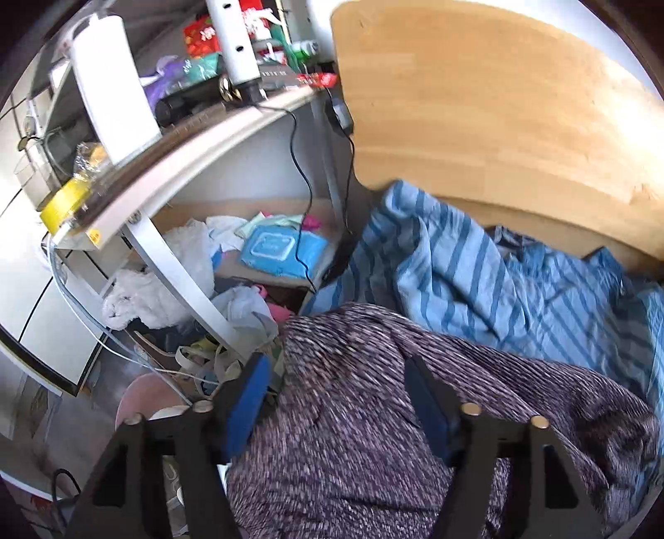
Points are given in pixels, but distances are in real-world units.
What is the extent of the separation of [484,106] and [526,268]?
10.75 inches

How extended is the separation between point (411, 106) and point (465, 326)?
0.327 metres

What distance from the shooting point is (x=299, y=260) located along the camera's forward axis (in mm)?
541

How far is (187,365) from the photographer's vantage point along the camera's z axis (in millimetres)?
475

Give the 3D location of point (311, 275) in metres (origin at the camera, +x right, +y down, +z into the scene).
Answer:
(-0.050, -0.025, 0.532)

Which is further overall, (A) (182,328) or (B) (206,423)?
(A) (182,328)

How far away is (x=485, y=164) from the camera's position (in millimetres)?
324

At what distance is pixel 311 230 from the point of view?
59.4cm

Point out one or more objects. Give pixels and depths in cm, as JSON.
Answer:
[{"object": "striped blue bedding", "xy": [456, 265], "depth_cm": 33.2}]

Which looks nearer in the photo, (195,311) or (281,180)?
(195,311)

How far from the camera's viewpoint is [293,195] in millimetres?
623

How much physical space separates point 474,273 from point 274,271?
1.271 ft

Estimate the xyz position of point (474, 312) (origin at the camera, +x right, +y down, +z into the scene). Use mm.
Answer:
(194, 35, 317)

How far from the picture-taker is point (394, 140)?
0.346 metres

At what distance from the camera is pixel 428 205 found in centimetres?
37.2

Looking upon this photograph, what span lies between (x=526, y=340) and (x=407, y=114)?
0.383 m

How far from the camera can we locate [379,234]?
418 millimetres

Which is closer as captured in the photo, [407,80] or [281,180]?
[407,80]
